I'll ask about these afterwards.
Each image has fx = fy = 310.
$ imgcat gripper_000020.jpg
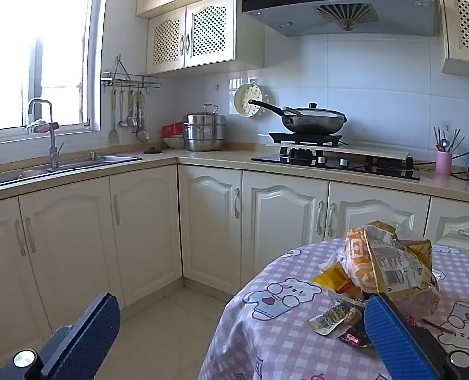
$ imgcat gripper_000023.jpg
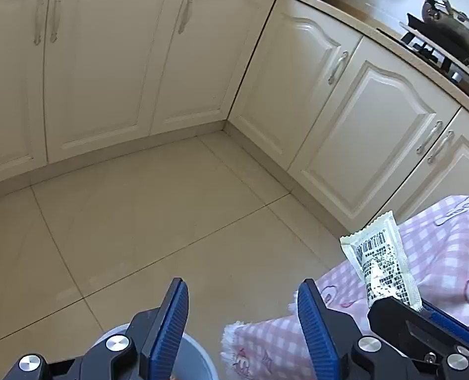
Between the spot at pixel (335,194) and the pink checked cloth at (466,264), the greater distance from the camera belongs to the spot at pixel (335,194).
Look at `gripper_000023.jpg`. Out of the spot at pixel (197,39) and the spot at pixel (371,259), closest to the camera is the spot at pixel (371,259).
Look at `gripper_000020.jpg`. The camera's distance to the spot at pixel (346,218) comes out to 1.14 metres.
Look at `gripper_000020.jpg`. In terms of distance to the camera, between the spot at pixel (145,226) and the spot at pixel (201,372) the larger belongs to the spot at pixel (145,226).
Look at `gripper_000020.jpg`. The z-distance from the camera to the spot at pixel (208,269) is 1.61 metres.
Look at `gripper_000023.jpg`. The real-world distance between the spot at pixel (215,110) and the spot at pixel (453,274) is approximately 1.26 metres.
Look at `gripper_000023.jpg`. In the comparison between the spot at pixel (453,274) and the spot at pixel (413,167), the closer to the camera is the spot at pixel (453,274).
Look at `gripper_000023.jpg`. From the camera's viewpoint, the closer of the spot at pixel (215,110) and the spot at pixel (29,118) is the spot at pixel (29,118).
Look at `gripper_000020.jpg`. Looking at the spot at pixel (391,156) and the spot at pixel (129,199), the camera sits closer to the spot at pixel (391,156).
